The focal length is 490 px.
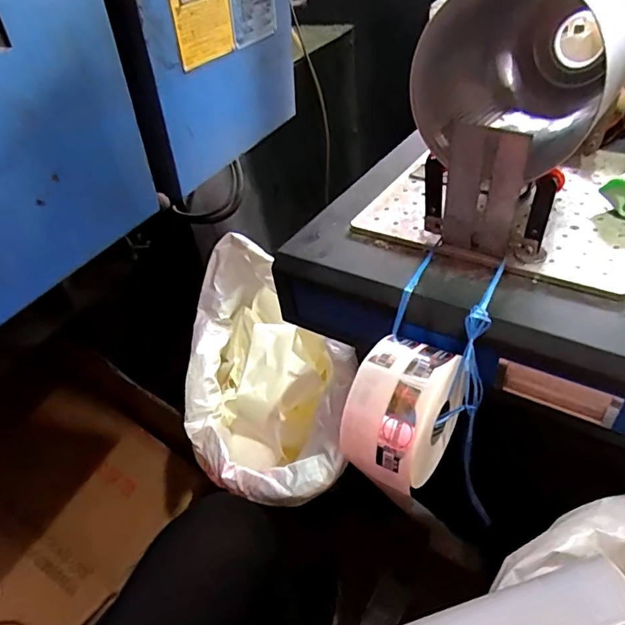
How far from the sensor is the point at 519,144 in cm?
40.9

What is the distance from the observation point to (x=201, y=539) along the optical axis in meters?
0.474

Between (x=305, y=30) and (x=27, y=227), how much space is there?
1185 mm

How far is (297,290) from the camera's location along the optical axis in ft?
1.815

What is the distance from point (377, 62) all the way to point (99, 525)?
4.587ft

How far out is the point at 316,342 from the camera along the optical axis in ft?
2.810

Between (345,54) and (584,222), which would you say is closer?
(584,222)

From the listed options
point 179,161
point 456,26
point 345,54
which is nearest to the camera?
point 456,26

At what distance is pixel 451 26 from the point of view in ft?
1.337

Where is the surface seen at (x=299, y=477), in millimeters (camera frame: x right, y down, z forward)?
(-17, 224, 648)

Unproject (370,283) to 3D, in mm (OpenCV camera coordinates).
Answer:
(61, -28, 504)

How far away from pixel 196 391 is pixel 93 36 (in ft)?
1.542

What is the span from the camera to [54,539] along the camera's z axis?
3.003 ft

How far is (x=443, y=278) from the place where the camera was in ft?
1.599

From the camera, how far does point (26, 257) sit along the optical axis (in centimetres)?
46.8

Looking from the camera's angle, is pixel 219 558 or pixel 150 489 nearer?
pixel 219 558

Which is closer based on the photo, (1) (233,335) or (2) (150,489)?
(1) (233,335)

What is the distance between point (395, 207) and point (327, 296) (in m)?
0.142

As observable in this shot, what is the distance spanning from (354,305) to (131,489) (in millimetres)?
708

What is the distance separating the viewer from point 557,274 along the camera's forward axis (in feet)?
1.524

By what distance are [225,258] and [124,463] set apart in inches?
19.25

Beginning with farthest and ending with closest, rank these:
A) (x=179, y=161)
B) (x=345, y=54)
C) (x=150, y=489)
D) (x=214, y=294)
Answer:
(x=345, y=54) → (x=150, y=489) → (x=214, y=294) → (x=179, y=161)

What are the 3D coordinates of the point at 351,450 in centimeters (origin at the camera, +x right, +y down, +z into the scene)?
(3.7, 12.8, 44.3)
